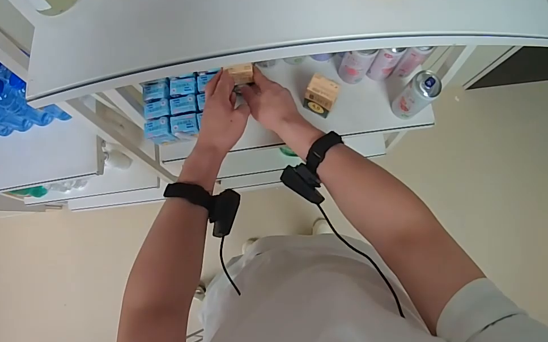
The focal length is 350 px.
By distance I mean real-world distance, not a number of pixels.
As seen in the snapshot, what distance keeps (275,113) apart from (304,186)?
0.406ft

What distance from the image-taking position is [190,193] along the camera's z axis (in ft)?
1.574

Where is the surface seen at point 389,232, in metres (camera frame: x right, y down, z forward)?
(0.141, 0.076, 0.408)

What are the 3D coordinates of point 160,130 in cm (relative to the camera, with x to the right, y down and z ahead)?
(-21.0, -7.5, 62.5)

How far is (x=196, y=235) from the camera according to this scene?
0.465m

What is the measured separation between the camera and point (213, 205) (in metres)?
0.508

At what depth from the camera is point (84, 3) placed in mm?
293

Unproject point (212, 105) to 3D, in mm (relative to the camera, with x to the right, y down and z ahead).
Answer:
(-97, -104, 542)

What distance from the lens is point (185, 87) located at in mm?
634

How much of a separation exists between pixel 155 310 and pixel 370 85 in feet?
1.948

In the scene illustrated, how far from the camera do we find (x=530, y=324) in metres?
0.209

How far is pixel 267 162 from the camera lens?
1.389m

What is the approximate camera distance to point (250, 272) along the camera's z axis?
49.9 cm

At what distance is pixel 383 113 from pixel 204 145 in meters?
0.390

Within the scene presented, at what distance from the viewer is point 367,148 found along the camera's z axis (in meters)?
1.110
